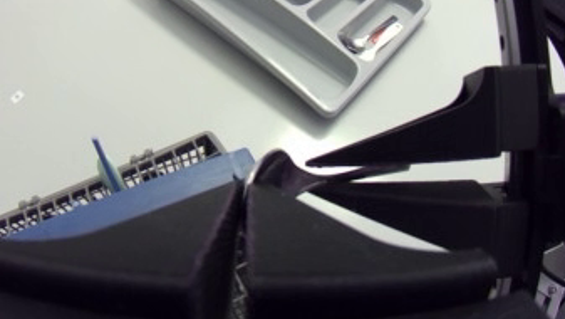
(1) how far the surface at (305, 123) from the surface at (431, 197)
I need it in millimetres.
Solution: approximately 319 millimetres
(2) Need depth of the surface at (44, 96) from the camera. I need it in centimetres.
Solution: approximately 42.2 centimetres
